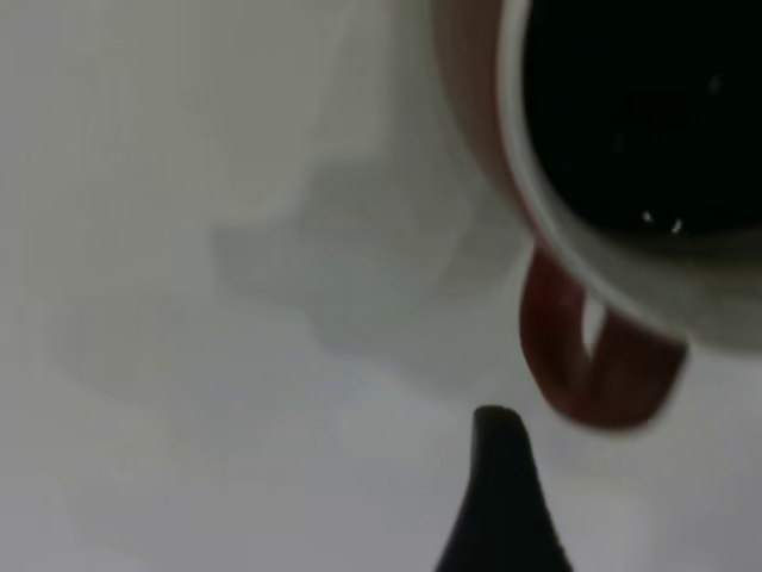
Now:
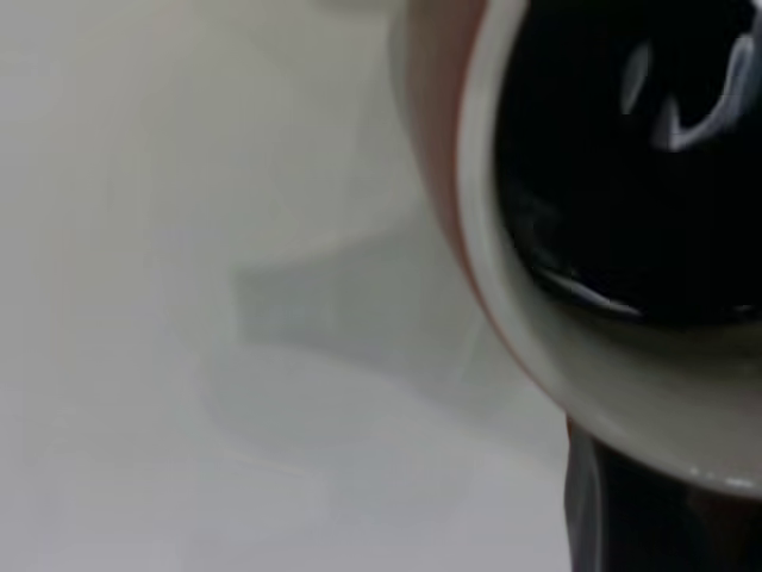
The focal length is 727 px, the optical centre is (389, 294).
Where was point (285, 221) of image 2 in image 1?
out of view
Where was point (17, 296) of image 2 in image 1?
out of view
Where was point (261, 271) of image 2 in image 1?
out of view
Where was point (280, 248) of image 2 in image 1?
out of view
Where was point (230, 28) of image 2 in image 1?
out of view
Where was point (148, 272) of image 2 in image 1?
out of view
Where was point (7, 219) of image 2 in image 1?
out of view
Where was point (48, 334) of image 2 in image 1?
out of view
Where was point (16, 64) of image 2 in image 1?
out of view
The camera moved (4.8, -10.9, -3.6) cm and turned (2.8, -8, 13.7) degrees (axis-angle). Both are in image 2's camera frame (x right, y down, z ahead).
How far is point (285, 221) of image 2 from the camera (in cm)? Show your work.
In image 1: out of view, so can't triangulate
Depth by eye ≈ 19.2 cm
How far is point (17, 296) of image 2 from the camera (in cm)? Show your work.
In image 1: out of view, so can't triangulate
Depth by eye ≈ 21.2 cm
